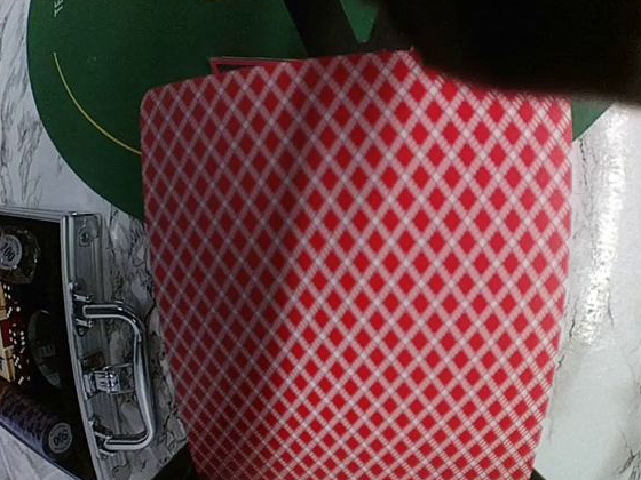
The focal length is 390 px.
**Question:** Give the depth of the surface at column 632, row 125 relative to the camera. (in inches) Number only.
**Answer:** 5.2

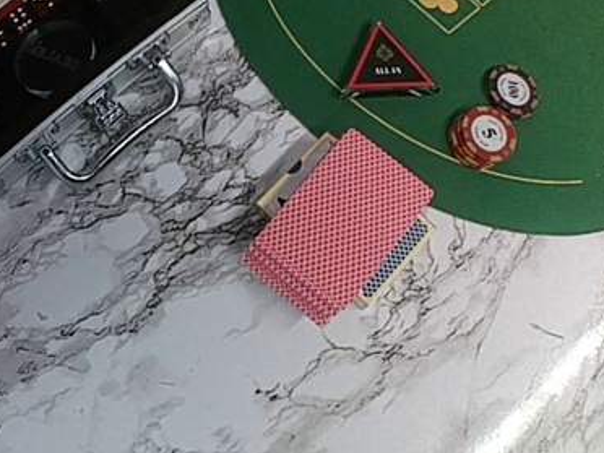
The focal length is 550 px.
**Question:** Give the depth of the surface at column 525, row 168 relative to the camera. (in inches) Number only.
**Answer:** 14.3

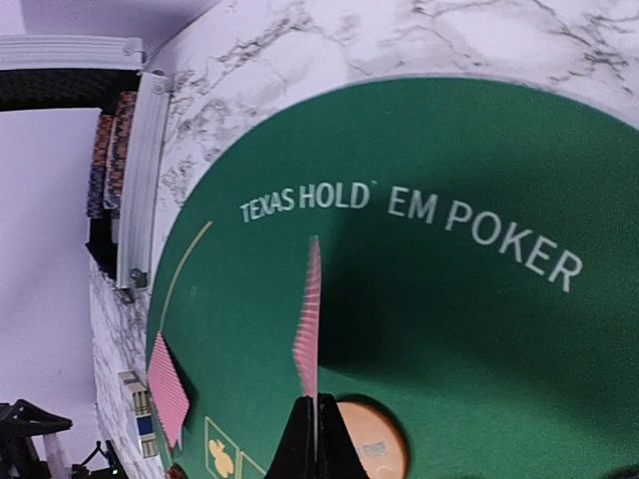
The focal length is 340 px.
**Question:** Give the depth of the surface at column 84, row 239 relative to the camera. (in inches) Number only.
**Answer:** 23.5

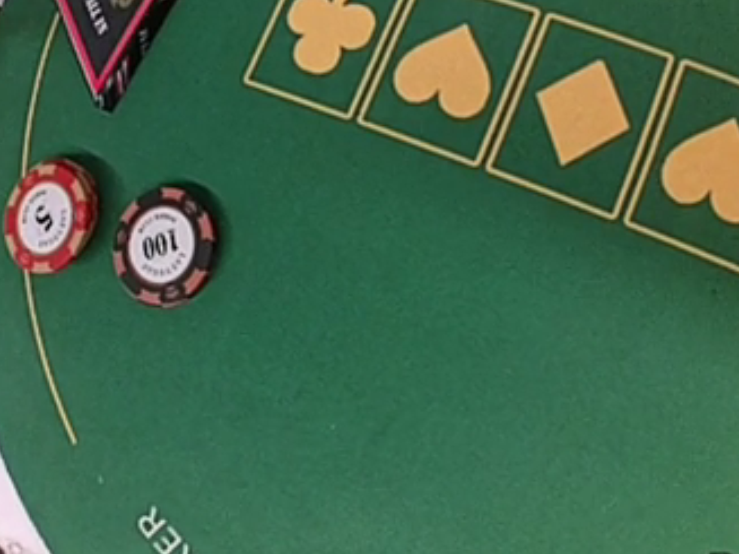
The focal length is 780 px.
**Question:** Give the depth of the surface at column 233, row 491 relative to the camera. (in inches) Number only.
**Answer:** 9.9

